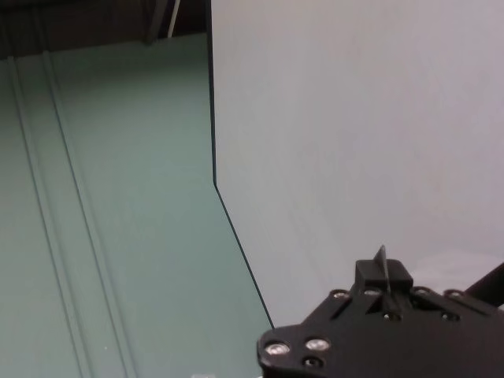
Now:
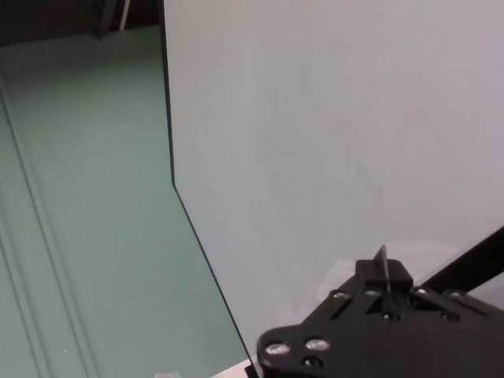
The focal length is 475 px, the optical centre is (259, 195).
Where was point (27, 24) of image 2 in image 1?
[80, 31]
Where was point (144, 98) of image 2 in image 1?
[189, 103]
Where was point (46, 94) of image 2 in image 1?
[95, 99]
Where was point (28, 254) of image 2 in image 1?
[74, 253]
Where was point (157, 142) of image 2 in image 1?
[200, 147]
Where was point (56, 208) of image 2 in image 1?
[101, 208]
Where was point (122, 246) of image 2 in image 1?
[163, 247]
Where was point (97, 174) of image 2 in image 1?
[141, 177]
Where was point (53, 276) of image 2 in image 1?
[97, 275]
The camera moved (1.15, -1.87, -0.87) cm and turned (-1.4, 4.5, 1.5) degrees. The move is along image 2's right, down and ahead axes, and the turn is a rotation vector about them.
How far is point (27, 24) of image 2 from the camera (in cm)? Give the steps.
In image 1: (80, 31)
Lens distortion: small
Corrected for the turn = (80, 31) rotated by (1.4, -4.5, -1.5) degrees = (30, 17)
Disparity in y = 17 - 24 = -7 px, too small to triangulate
Estimated depth: about 181.6 cm
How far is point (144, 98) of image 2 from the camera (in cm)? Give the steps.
In image 1: (189, 103)
Lens distortion: small
Corrected for the turn = (189, 103) rotated by (1.4, -4.5, -1.5) degrees = (147, 92)
Disparity in y = 92 - 98 = -6 px, too small to triangulate
Estimated depth: about 176.8 cm
